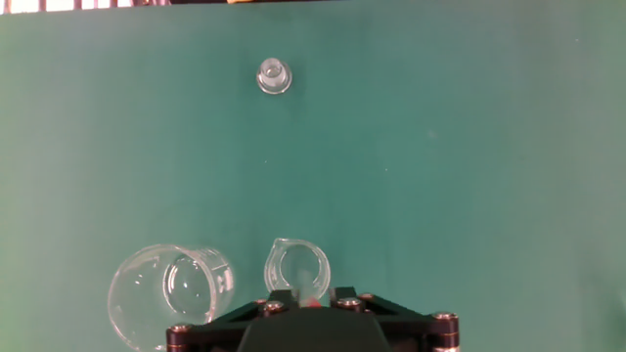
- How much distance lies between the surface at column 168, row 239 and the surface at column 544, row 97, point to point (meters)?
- roughly 0.432 meters
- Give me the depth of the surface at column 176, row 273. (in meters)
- roughly 0.460 meters
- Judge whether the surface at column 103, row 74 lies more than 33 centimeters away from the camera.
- yes
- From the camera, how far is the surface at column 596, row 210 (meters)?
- roughly 0.469 meters
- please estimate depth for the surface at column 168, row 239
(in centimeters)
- roughly 46.8 centimeters
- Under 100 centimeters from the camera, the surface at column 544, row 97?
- yes
